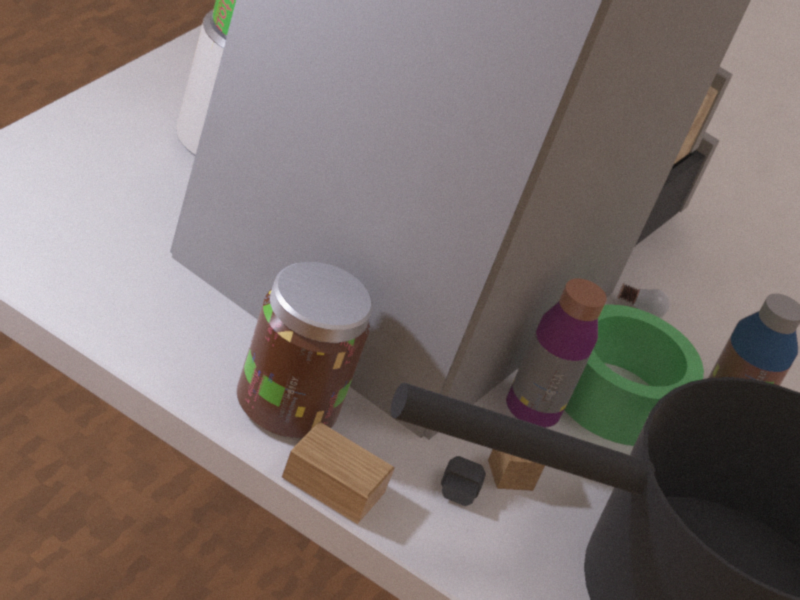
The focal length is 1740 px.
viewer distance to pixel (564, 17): 100.9 cm.
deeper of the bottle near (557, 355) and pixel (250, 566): Pixel (250, 566).
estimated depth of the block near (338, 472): 111.4 cm.
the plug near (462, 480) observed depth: 116.1 cm.
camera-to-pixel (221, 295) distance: 126.0 cm.
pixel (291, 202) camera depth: 118.8 cm.
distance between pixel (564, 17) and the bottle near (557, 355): 28.4 cm.
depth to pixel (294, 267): 113.9 cm.
